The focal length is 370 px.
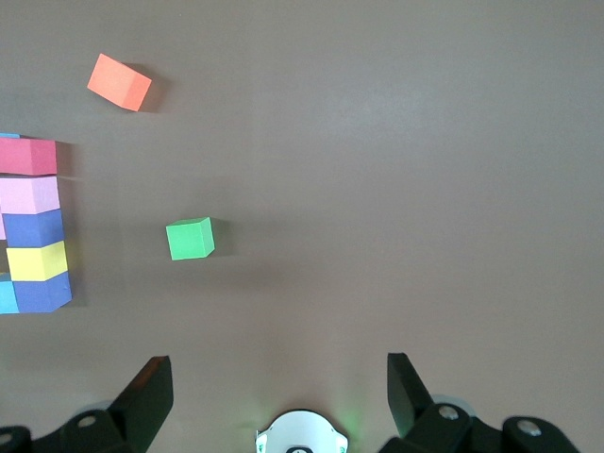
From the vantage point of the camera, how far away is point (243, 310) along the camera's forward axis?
706 millimetres

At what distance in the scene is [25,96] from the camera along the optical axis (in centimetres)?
63.9

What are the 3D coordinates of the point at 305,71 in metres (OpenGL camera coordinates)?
(0.002, 0.266, -0.617)

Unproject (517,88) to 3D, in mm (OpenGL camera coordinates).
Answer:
(361, 237, -612)

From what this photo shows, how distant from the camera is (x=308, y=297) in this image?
69.7 centimetres

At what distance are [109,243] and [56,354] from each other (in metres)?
0.271

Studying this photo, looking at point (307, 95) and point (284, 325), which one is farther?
point (284, 325)

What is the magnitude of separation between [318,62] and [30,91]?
1.665 ft

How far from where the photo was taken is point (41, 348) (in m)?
0.738

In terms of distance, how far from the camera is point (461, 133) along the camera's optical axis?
2.065ft

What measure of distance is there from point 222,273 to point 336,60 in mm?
430

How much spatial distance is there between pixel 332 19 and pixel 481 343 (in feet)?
2.142

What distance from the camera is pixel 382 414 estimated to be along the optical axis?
2.439 feet

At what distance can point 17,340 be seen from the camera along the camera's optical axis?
736 mm

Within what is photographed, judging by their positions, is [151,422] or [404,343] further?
[404,343]

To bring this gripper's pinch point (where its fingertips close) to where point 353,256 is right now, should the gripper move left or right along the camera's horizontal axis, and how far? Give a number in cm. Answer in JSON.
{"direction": "right", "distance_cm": 10.2}

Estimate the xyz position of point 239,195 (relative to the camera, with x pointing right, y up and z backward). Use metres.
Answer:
(-0.118, 0.058, -0.662)

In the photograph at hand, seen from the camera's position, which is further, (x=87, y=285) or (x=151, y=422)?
(x=87, y=285)

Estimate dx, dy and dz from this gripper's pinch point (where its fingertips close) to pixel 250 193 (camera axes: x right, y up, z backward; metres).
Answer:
(-0.086, 0.121, -0.497)

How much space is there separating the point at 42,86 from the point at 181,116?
250mm

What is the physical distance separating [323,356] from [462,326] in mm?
276

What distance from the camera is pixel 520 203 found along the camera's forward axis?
0.650 m

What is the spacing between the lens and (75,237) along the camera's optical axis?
2.255 feet

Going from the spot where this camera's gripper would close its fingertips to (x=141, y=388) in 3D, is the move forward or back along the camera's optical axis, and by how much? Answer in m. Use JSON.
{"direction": "back", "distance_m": 0.042}

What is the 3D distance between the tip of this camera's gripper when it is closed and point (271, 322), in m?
0.562

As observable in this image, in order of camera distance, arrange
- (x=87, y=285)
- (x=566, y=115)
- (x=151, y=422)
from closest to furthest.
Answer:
(x=151, y=422) → (x=566, y=115) → (x=87, y=285)

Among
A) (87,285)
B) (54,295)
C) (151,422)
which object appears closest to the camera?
(151,422)
